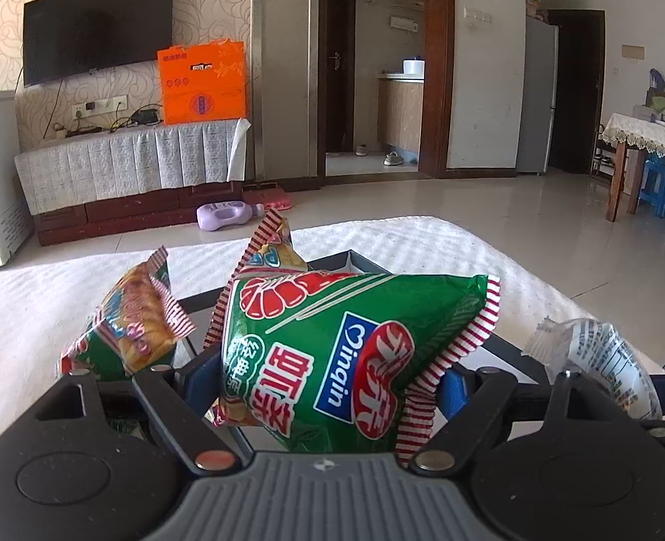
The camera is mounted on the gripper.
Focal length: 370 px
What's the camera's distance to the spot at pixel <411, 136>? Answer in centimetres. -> 314.7 centimetres
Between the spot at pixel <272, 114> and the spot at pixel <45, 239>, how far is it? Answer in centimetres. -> 149.4 centimetres
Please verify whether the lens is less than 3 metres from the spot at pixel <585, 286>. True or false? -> True
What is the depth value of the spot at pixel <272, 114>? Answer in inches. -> 81.4 inches
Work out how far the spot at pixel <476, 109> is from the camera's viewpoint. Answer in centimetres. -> 257.5 centimetres
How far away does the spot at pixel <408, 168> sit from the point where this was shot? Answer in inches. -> 117.3 inches
